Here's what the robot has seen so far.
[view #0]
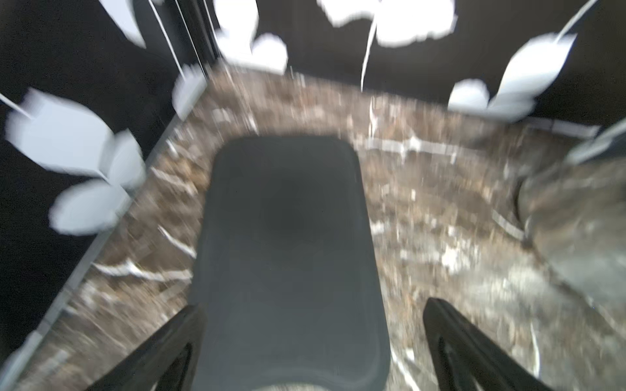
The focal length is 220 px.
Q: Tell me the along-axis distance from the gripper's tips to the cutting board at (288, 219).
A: Looking down the gripper's axis, the fingertips are behind the cutting board at (288, 219) by 167 mm.
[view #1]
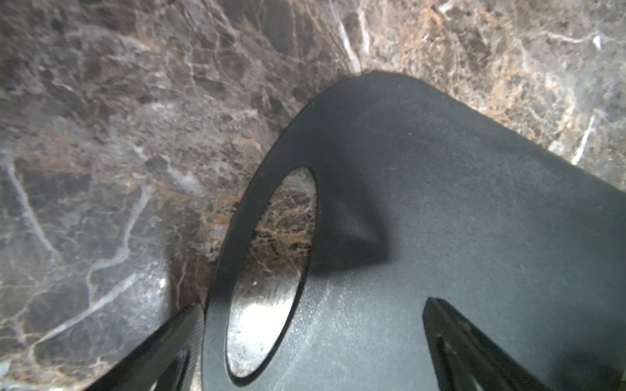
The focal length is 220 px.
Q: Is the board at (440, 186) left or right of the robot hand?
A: With the gripper as reference, the board at (440, 186) sits to the right.
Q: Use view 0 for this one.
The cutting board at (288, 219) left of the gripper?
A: yes
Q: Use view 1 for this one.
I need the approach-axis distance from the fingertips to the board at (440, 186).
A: Moving straight along its axis, the tool tip reaches the level of the board at (440, 186) after 44 mm.
